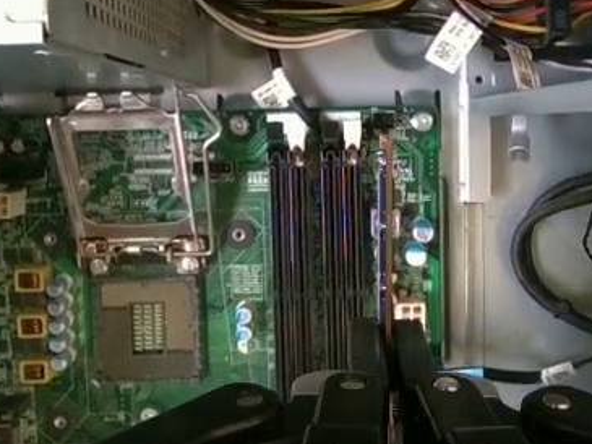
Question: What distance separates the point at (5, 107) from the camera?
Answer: 0.260 meters

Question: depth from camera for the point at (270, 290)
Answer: 0.261 meters

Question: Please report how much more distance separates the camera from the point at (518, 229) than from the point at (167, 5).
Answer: 0.067 meters

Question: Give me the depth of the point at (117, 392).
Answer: 0.271 meters

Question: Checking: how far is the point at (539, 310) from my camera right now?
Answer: 0.273 meters

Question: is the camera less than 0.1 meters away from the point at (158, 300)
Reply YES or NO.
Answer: NO

